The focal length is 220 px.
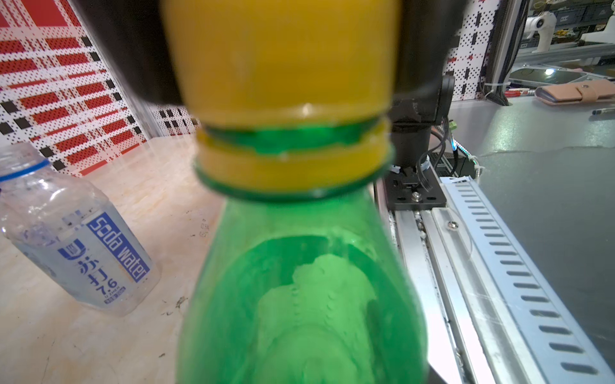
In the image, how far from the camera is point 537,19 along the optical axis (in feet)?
2.600

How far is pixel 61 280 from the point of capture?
181mm

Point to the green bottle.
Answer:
(299, 283)

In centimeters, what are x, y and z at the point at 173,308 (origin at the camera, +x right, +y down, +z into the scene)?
(-13.8, 11.2, 21.7)

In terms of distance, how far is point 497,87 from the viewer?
528 mm

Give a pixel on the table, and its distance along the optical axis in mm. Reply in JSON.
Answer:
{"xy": [67, 333], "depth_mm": 213}

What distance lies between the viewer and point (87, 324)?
0.713ft

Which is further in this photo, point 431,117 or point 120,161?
point 120,161

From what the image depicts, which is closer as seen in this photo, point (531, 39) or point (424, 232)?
point (424, 232)

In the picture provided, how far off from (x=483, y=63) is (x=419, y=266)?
572 mm

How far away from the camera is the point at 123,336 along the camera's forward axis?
0.663 feet

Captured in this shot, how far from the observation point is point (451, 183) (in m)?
0.309

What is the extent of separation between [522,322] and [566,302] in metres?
0.043

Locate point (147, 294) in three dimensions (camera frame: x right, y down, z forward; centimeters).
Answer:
(-17.8, 10.7, 23.5)

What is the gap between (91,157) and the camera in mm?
605

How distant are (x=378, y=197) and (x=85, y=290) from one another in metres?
0.327

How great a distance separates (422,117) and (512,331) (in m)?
0.205

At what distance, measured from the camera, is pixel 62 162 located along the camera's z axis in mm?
552

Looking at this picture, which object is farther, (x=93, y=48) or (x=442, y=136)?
(x=93, y=48)
